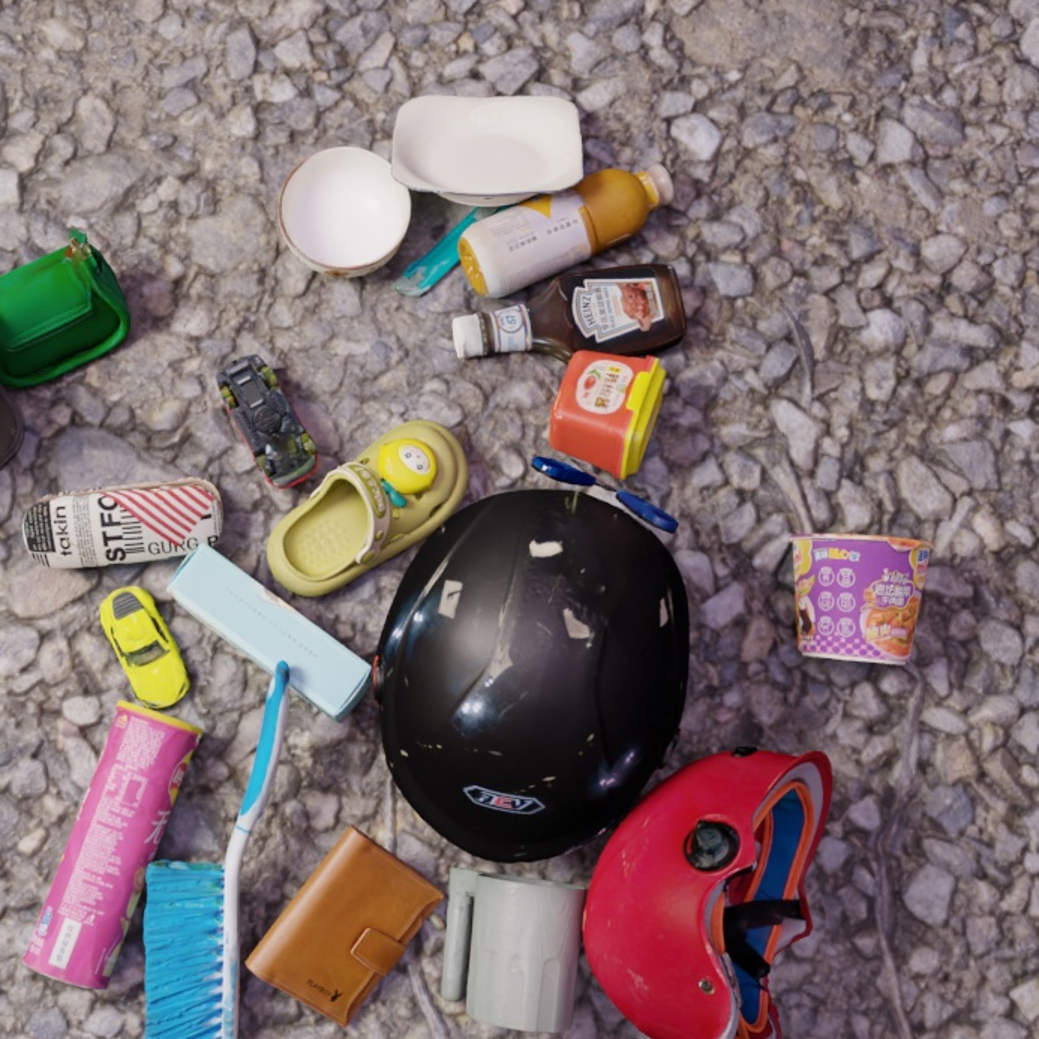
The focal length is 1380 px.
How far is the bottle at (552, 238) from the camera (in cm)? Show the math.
Edge pixels: (463, 272), (671, 181)
Real span ≈ 19.6 cm
Span in pixels = √((671 − 463)² + (272 − 181)²) = 227 px
Depth = focal length × real span / span in pixels = 1380 × 19.6 / 227 = 119.2 cm
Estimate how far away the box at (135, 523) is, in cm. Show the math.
Edge pixels: (23, 535), (222, 512)
Real span ≈ 16.8 cm
Span in pixels = √((222 − 23)² + (535 − 512)²) = 200 px
Depth = focal length × real span / span in pixels = 1380 × 16.8 / 200 = 115.9 cm
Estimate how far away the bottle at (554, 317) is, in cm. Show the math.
Edge pixels: (452, 324), (684, 306)
Real span ≈ 20.0 cm
Span in pixels = √((684 − 452)² + (324 − 306)²) = 233 px
Depth = focal length × real span / span in pixels = 1380 × 20.0 / 233 = 118.5 cm
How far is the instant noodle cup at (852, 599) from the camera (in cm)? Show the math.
Edge pixels: (794, 589), (924, 589)
Real span ≈ 10.4 cm
Span in pixels = 924 − 794 = 130 px
Depth = focal length × real span / span in pixels = 1380 × 10.4 / 130 = 110.4 cm
